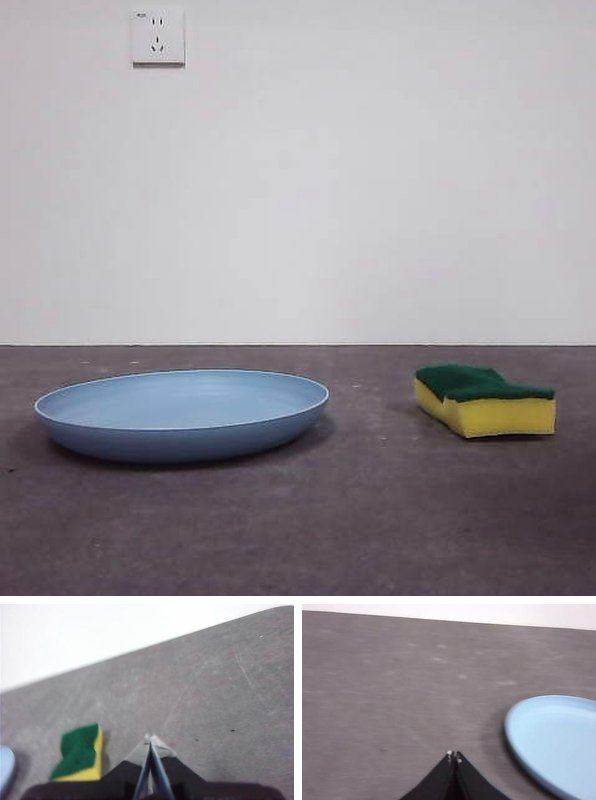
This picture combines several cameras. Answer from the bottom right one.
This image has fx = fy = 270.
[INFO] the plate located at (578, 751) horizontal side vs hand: Right.
